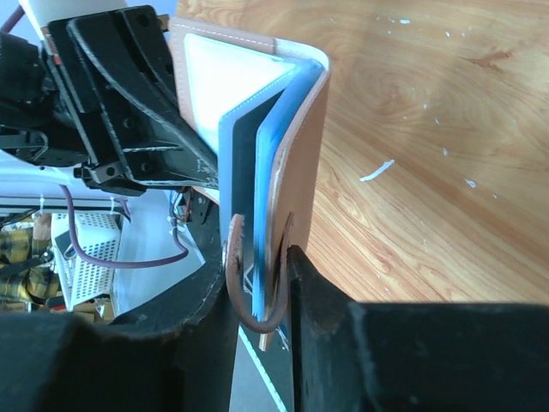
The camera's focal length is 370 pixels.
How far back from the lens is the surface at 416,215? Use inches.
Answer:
9.6 in
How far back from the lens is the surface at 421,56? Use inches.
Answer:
9.6 in
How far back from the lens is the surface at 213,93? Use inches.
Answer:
7.2 in
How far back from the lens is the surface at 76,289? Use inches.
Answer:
35.5 in
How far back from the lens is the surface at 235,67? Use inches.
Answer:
6.6 in
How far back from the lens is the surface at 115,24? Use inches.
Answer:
8.4 in
